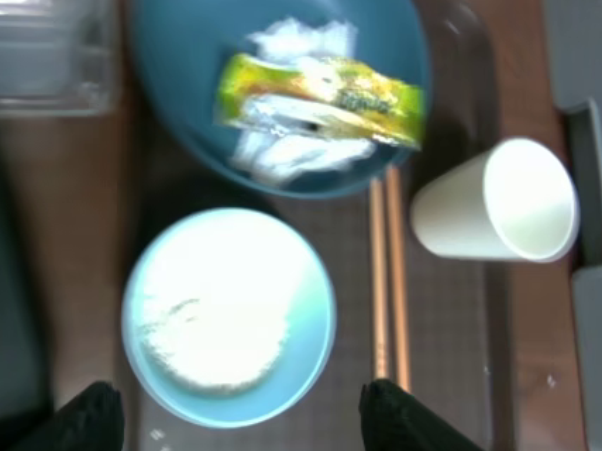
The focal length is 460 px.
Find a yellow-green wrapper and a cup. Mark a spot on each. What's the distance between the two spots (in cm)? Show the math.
Yellow-green wrapper: at (333, 81), depth ≈ 29.2 cm
Cup: at (489, 223), depth ≈ 26.8 cm
Gap in the image plane ≈ 12.7 cm
Depth gap = 29.2 − 26.8 = 2.4 cm
Distance = √(gap in the image plane² + depth gap²) = √(12.7² + 2.4²) = 12.9 cm
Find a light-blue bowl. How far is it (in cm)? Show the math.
Position in the image: (200, 233)
Edges: (229, 209), (229, 427)
Span in the image = 427 − 209 = 218 px
Physical span ≈ 12.0 cm
Depth = focal length × physical span / span in the image = 460 × 12.0 / 218 = 25.3 cm
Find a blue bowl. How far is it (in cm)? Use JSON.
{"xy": [195, 24], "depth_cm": 30.7}
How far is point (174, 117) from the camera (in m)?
0.272
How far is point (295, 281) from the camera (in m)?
0.282
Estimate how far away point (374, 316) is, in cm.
33.2
